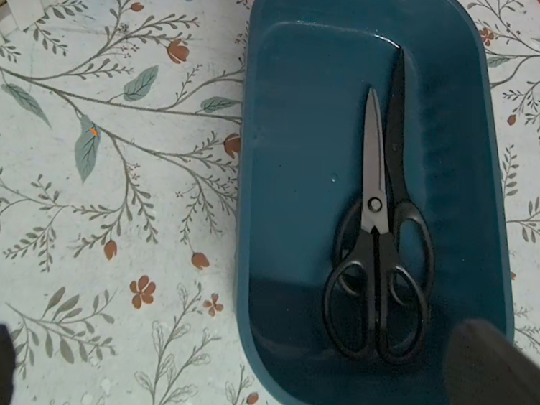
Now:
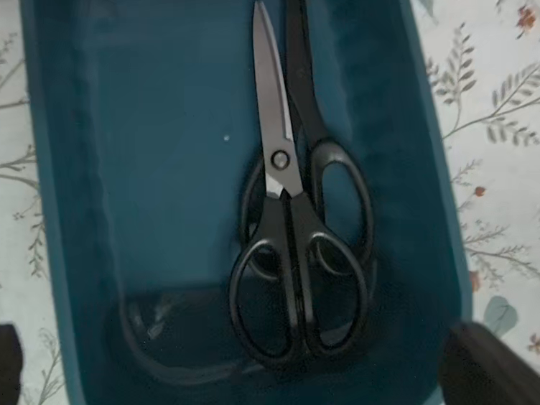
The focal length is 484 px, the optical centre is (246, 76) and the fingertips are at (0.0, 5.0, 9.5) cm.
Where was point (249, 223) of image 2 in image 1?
[343, 248]
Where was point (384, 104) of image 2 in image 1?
[453, 185]
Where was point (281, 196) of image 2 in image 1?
[372, 231]
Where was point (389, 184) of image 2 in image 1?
[451, 246]
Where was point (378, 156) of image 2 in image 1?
[444, 223]
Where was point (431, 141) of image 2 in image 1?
[497, 219]
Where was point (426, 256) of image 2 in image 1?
[475, 306]
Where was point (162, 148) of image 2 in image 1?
[287, 174]
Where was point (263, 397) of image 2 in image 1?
[334, 377]
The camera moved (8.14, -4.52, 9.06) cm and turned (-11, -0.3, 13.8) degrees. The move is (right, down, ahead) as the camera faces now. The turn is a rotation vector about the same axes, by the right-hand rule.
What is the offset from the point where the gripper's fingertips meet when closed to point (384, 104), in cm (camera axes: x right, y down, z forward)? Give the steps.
In image 1: (453, 185)
Lens distortion: small
With the camera's turn undone = (453, 185) rotated by (11, 0.3, -13.8) degrees = (462, 40)
Shift in x = 462 - 384 = 78 px
Pixels from centre = 462 - 246 = 216 px
Depth = (focal length · move right - pixels from centre · move ahead) / shift = (484 · 8.14 - 216 · 9.06) / 78 = (3939.76 - 1956.96) / 78 = 1982.8 / 78 = 25.4 cm
Right of the camera = (x - centre x) · depth / focal length = (384 - 246) · 25.4 / 484 = 7.2 cm
Down from the camera = (y - centre y) · depth / focal length = (104 - 76) · 25.4 / 484 = 1.5 cm
Offset = (right, down, depth) - fingertips = (7.2, 1.5, 25.4) - (0.0, 5.0, 9.5) = (7.2, -3.5, 15.9) cm
Between the fingers? no
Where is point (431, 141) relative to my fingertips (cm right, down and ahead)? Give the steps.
In image 1: (497, 219)
Lens distortion: small, but non-square pixels can throw off triangulation
Depth ≈ 22.7 cm
Right of the camera ≈ 8.7 cm
Down from the camera ≈ 2.9 cm
Offset = (right, down, depth) - fingertips = (8.7, 2.9, 22.7) - (0.0, 5.0, 9.5) = (8.7, -2.1, 13.2) cm
Between the fingers? no
